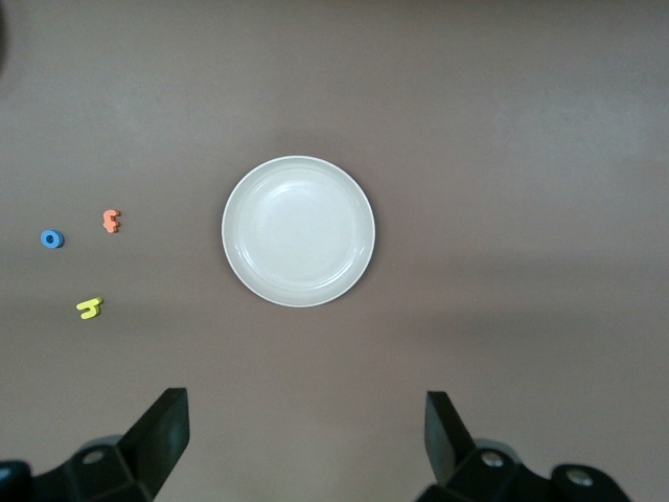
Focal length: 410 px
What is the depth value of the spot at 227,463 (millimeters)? About 615 mm
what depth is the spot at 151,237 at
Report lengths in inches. About 21.7 in
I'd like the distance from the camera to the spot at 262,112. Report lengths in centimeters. About 52.1 cm
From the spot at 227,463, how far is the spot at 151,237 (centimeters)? About 36.0 cm
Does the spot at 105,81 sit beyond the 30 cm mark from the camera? Yep
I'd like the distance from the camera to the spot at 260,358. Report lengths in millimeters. About 583 mm
